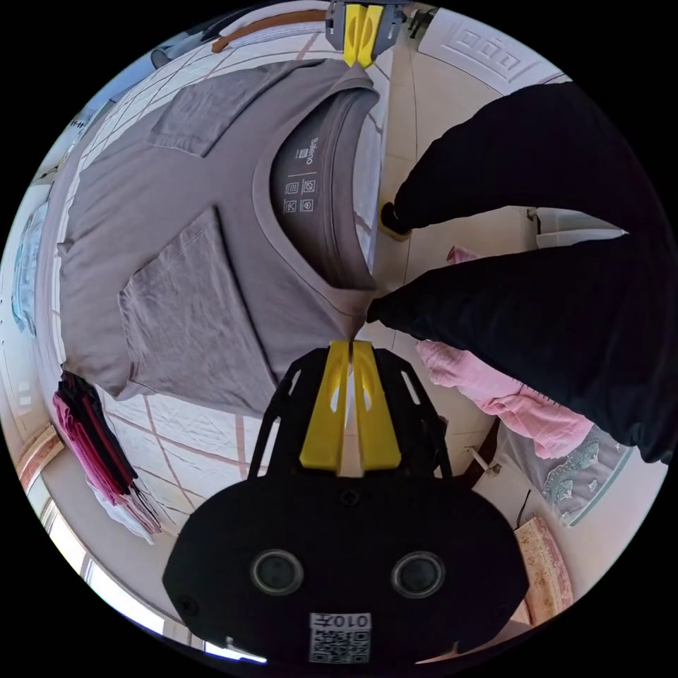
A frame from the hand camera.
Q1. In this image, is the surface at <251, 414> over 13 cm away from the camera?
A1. yep

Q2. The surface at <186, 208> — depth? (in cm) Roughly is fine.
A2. 19 cm

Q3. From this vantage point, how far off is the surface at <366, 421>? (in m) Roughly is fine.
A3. 0.08 m

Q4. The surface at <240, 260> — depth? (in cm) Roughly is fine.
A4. 22 cm

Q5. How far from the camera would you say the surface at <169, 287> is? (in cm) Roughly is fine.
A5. 22 cm

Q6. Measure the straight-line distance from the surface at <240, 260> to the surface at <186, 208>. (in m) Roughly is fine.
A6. 0.13 m

